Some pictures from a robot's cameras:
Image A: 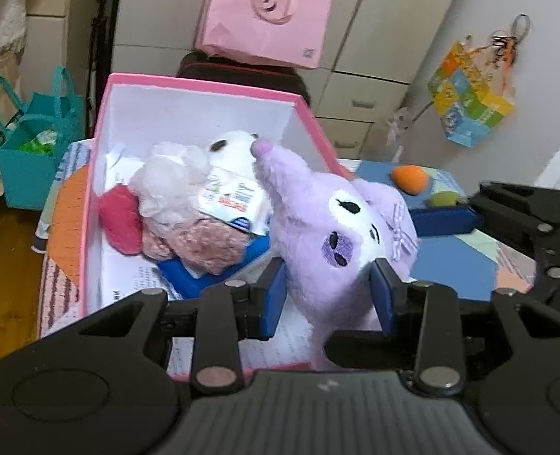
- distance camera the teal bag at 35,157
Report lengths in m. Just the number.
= 0.747
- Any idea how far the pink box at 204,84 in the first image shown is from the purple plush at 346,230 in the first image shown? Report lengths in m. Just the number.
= 0.264
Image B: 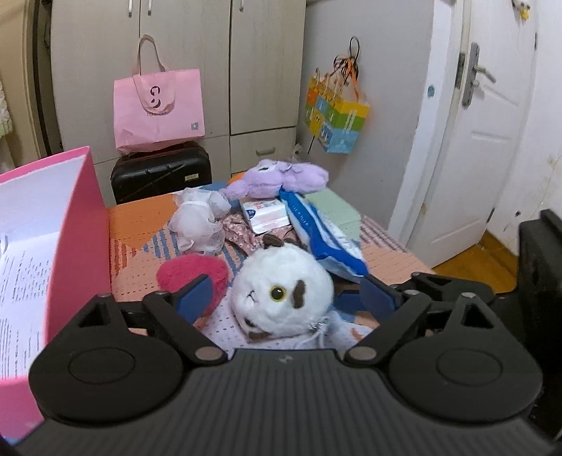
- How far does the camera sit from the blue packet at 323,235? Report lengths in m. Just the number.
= 0.230
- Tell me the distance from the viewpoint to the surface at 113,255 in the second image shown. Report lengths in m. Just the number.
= 0.256
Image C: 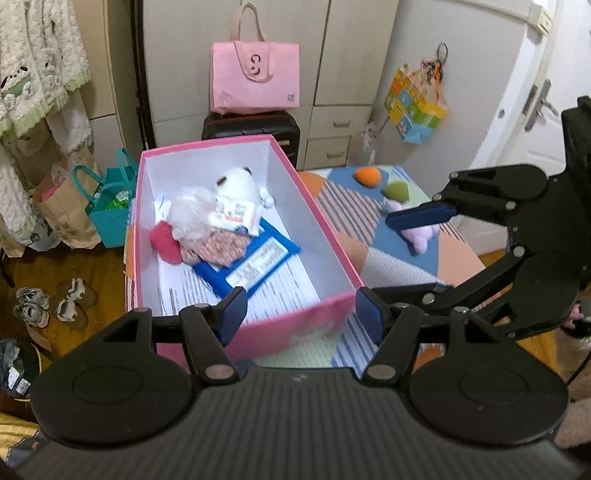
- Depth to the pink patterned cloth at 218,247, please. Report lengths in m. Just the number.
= 0.327
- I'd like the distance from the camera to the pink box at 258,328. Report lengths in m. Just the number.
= 0.217
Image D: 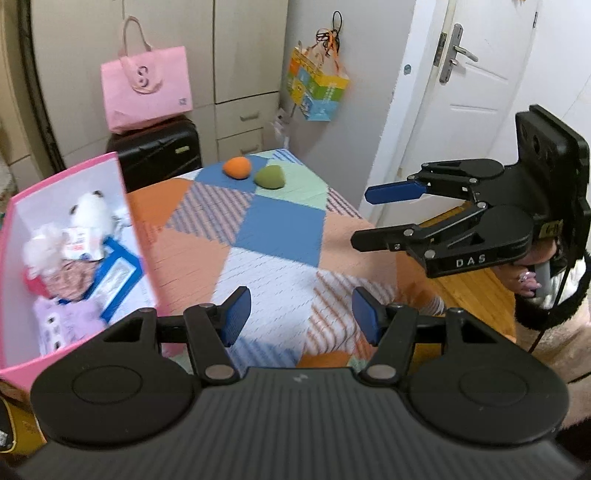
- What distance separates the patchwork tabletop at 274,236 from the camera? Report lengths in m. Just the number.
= 0.408
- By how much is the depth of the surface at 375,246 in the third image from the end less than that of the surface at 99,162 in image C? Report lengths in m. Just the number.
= 0.711
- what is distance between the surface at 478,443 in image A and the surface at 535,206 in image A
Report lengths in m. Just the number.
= 0.178
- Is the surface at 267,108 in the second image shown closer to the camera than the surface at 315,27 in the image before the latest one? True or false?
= false
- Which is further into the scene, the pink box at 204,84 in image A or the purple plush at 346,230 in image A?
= pink box
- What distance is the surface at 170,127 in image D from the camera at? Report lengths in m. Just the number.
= 0.865
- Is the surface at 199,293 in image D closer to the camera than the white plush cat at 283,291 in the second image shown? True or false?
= false
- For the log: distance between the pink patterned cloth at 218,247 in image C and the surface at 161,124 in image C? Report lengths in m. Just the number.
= 0.882
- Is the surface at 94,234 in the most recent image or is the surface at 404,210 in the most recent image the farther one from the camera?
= surface at 404,210 in the most recent image
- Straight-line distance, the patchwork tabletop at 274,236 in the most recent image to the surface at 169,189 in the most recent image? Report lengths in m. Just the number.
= 0.217
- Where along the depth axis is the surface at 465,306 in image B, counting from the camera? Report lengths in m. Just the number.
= 0.077
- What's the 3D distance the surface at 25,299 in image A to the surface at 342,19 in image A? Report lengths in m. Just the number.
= 1.238
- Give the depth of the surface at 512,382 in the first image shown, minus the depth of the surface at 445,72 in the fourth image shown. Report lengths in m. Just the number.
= -0.653
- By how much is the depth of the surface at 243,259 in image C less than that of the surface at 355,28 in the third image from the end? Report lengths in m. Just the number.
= 0.391
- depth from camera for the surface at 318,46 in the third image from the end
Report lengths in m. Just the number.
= 0.953
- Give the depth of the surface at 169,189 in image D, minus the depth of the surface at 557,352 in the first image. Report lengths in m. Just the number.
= 0.397
